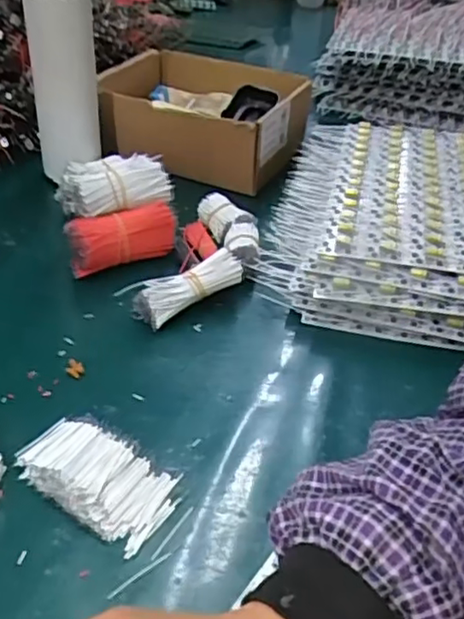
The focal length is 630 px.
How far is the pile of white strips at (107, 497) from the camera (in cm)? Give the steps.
Endpoints: (41, 434), (161, 525)
Real size ≈ 8.7 cm
Apparent size = sqrt((161 - 41)^2 + (525 - 434)^2) = 151 px
Depth = focal length * real size / apparent size = 630 * 8.7 / 151 = 36.3 cm
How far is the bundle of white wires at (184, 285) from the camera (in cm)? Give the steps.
Endpoints: (135, 312), (243, 264)
Real size ≈ 9.4 cm
Apparent size = sqrt((243 - 135)^2 + (312 - 264)^2) = 118 px
Depth = focal length * real size / apparent size = 630 * 9.4 / 118 = 50.2 cm
